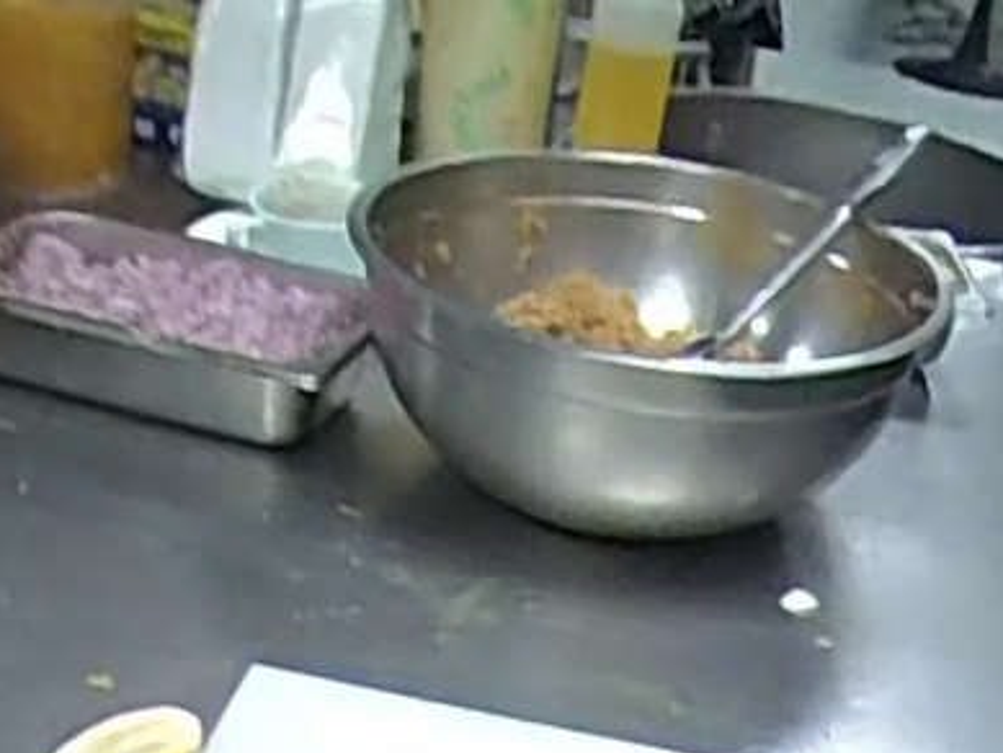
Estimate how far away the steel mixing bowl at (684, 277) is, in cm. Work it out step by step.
Edges: (372, 329), (954, 329)
Actual size ≈ 33.1 cm
Size in pixels = 954 - 372 = 582 px
Focal length ≈ 1720 px
Depth = focal length * actual size / size in pixels = 1720 * 33.1 / 582 = 97.8 cm
